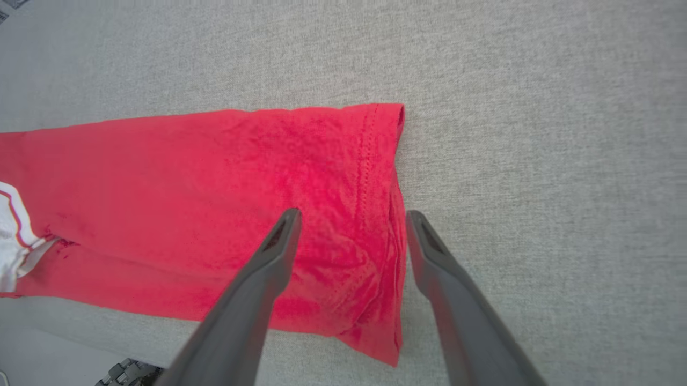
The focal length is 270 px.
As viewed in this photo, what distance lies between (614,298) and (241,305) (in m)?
0.157

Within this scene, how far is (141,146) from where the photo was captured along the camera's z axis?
0.640 ft

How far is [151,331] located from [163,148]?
13.9 cm

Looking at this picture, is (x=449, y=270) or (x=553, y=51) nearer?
(x=449, y=270)

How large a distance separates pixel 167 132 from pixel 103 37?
160 mm

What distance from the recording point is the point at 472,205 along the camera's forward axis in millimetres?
132

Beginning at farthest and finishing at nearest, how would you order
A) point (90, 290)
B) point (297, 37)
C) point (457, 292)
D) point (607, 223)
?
point (90, 290)
point (297, 37)
point (607, 223)
point (457, 292)

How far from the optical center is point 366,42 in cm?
15.7

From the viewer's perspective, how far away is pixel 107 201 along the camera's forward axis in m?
0.206

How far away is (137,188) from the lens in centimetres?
19.8

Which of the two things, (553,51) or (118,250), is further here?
(118,250)

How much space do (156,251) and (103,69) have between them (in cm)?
18.4

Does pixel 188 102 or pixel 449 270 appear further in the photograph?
pixel 188 102

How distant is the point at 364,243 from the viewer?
0.138 m

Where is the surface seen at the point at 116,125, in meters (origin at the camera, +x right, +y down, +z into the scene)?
(-0.180, -0.053, 0.206)

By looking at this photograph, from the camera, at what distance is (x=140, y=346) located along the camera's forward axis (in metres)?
0.199

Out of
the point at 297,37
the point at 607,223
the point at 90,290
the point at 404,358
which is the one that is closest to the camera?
the point at 607,223

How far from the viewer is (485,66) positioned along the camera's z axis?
136 millimetres

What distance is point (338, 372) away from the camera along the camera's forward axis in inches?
5.90

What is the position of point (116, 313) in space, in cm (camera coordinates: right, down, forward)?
(-18.4, 10.0, 20.8)

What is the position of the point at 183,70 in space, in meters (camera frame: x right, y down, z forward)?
(-0.122, -0.094, 0.200)

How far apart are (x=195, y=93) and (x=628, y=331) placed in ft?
0.935

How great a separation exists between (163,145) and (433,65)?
7.40 inches
